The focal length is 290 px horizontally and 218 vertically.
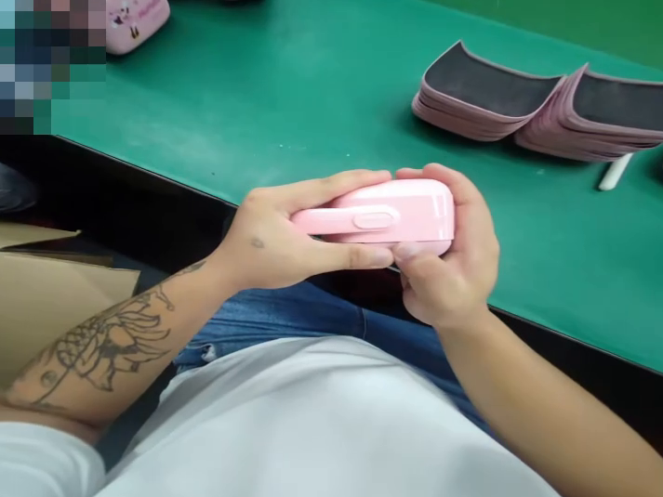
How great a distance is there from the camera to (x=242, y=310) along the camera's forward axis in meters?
0.39

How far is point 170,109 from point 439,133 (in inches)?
11.72

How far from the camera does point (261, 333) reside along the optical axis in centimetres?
38.6

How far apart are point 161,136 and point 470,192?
312 millimetres

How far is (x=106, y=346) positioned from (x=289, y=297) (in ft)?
0.78

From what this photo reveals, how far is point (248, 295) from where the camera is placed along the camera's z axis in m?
0.40

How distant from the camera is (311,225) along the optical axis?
0.19m

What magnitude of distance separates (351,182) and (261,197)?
0.201 ft

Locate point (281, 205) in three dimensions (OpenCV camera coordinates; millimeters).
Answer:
(-33, -38, 185)

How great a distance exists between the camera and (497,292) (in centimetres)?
32.2

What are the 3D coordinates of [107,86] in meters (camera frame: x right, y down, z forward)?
(-0.258, -0.249, 0.288)

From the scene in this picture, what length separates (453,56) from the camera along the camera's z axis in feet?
0.93

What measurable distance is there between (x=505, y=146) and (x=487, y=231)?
7.50 inches

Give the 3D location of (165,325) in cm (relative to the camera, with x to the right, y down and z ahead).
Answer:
(-12.6, 7.7, 20.7)

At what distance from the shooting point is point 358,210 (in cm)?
19.2

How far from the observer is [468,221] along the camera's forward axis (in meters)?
0.21

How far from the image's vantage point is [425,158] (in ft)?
1.06

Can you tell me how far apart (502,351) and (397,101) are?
32.4 centimetres
